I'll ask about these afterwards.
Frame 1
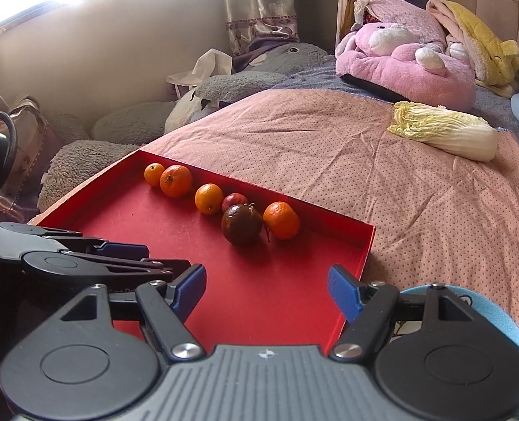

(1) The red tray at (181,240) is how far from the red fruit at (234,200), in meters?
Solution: ~0.071 m
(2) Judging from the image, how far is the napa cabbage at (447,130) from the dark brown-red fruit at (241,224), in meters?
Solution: ~0.376 m
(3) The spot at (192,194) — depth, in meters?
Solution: ~0.335 m
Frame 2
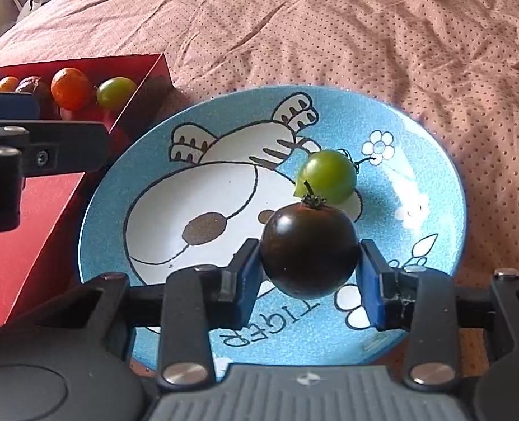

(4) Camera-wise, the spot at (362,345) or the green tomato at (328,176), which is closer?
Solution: the spot at (362,345)
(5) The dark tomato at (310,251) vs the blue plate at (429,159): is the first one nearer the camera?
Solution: yes
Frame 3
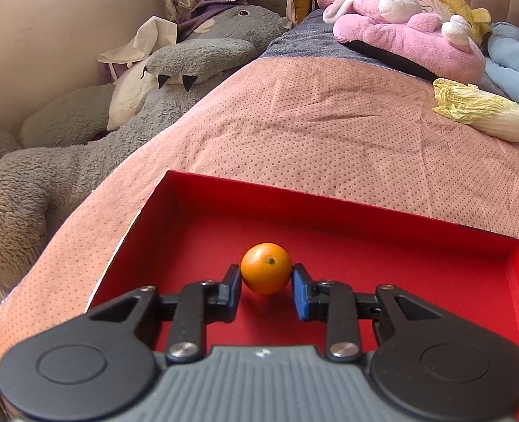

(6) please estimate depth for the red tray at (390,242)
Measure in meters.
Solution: ~0.203 m
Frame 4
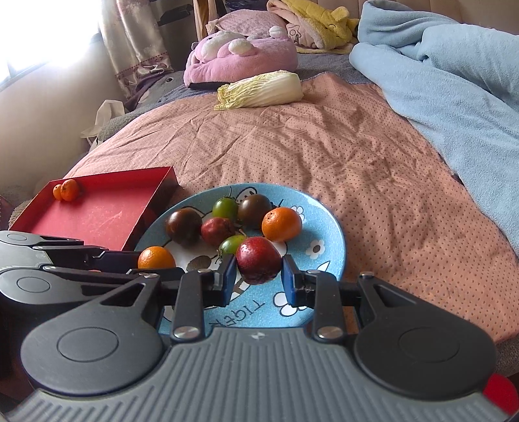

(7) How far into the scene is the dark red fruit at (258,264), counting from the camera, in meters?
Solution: ~0.129 m
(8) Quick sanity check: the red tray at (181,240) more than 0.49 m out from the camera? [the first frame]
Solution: no
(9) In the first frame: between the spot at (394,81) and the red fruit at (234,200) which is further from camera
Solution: the spot at (394,81)
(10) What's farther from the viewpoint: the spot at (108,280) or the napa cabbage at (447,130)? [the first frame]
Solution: the napa cabbage at (447,130)
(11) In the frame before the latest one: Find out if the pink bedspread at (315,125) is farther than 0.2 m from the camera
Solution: yes
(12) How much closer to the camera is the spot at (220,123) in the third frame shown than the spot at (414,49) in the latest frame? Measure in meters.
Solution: 0.193 m
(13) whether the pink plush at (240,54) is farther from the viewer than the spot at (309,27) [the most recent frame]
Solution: no
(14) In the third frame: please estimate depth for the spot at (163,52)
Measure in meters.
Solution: ~0.662 m
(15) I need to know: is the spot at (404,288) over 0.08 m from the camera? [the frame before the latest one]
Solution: yes
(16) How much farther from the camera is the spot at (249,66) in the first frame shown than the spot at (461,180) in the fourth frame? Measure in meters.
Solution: 1.012 m
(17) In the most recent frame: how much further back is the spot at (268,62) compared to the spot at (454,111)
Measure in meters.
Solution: ~0.308 m
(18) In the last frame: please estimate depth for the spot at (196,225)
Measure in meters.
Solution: ~0.248 m
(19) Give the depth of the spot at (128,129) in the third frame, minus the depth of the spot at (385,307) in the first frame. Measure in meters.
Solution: 0.562 m
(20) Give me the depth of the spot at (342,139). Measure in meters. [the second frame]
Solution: ~0.262 m
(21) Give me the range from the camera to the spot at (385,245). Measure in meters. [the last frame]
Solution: ~0.211 m
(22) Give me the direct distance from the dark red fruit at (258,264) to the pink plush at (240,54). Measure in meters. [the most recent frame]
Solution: ~0.608 m
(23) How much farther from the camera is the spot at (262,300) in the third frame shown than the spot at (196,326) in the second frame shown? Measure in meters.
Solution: 0.096 m
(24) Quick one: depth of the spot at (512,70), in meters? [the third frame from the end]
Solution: ~0.259 m
